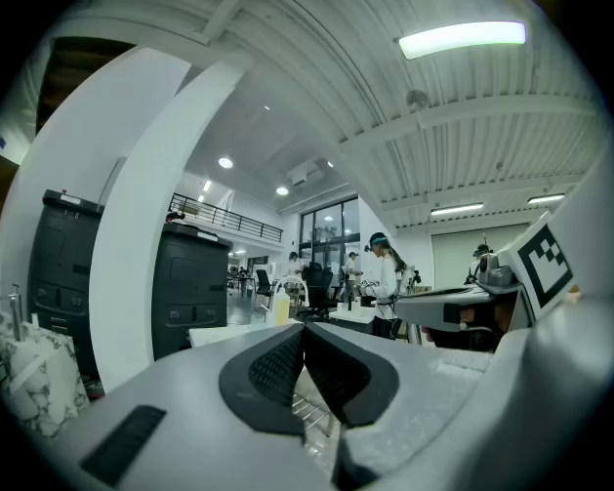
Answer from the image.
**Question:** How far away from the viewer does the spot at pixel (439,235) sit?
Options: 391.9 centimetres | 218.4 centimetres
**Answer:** 391.9 centimetres

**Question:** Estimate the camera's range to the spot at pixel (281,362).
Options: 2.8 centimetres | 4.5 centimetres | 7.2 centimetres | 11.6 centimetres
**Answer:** 7.2 centimetres

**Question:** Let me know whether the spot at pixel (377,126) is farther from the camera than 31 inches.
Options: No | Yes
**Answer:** Yes

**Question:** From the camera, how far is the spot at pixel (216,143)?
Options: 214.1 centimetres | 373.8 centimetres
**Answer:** 373.8 centimetres

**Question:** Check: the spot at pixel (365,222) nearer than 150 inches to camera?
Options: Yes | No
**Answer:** No

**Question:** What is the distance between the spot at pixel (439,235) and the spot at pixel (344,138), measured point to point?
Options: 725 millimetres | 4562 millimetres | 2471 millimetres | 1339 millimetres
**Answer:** 4562 millimetres

